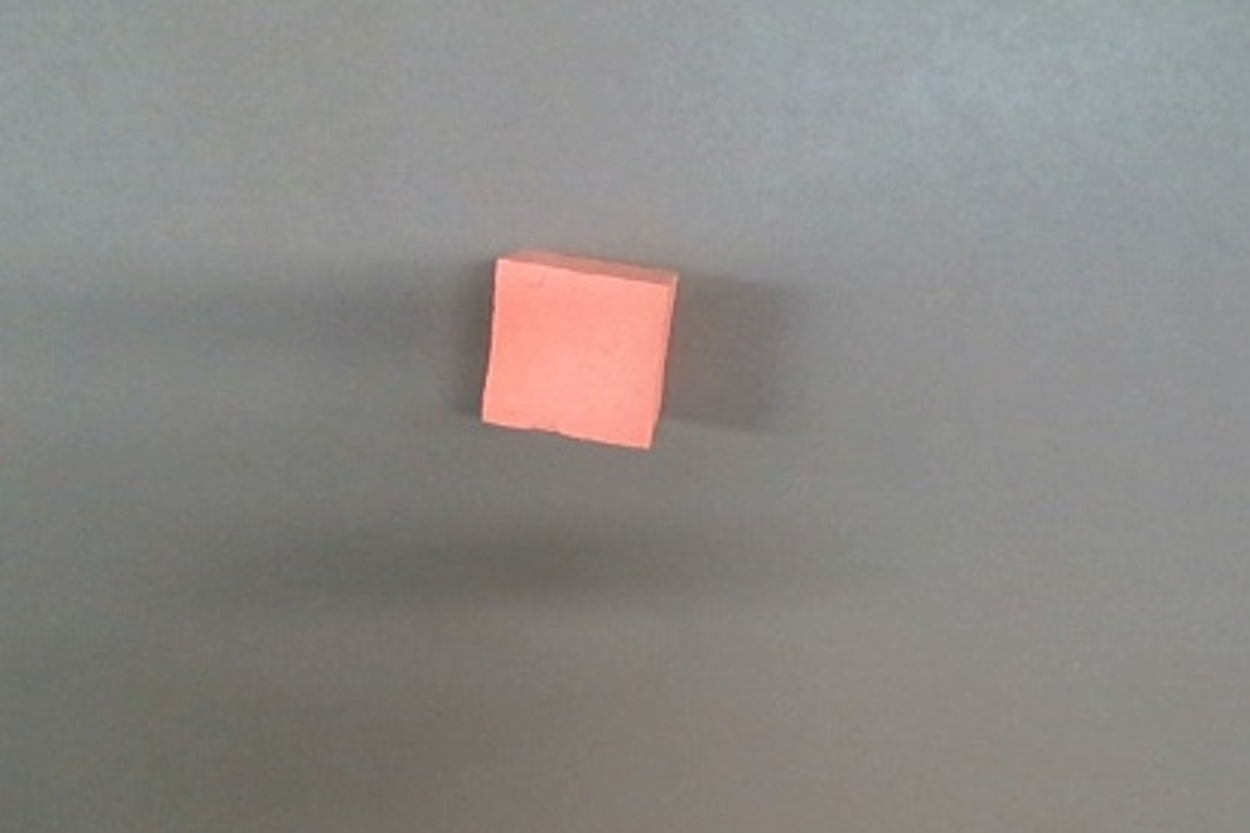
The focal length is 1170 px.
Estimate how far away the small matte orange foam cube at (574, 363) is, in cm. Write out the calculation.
Actual span ~ 6.1 cm
Opposite edges: (565, 431), (589, 261)
Apparent span = sqrt((589 - 565)**2 + (431 - 261)**2) = 172 px
Depth = focal length * actual span / apparent span = 1170 * 6.1 / 172 = 41.5 cm
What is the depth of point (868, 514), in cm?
48.5
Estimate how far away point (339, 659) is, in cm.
50.9
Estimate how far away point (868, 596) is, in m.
0.495
